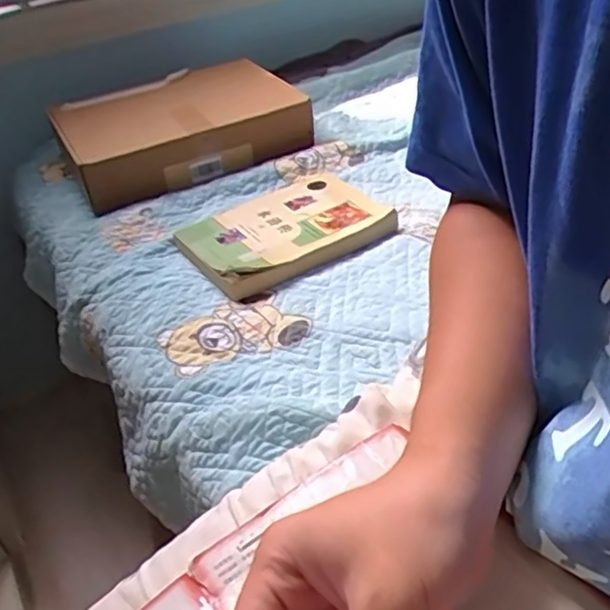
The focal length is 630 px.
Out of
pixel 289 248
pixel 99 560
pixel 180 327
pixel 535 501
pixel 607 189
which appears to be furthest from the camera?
pixel 99 560

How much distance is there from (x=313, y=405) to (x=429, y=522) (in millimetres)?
321

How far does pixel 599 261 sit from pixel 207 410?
0.405 meters

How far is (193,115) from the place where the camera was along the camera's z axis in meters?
0.959

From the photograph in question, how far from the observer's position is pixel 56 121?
3.064 feet

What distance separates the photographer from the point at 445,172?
40.1 centimetres

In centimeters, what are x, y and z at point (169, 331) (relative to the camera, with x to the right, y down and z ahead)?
(-14.5, 2.9, 67.3)

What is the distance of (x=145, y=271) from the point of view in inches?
29.92

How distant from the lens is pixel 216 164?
37.05 inches

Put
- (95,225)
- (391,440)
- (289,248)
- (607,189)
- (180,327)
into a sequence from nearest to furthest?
1. (607,189)
2. (391,440)
3. (180,327)
4. (289,248)
5. (95,225)

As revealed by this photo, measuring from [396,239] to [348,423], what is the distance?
1.309 feet

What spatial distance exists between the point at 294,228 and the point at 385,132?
1.139ft

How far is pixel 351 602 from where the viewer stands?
0.230 metres

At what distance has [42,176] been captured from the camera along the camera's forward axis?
39.88 inches

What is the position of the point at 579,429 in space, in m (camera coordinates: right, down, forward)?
(0.124, 0.056, 0.283)

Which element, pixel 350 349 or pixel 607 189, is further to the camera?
pixel 350 349

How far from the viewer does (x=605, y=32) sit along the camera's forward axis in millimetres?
215

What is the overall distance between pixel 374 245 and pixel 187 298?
0.233 metres

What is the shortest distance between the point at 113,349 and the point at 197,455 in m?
0.190

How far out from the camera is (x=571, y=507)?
262 millimetres

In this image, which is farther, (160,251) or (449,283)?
(160,251)

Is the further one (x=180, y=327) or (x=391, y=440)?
(x=180, y=327)

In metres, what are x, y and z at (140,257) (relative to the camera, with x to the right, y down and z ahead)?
(-0.206, -0.060, 0.789)
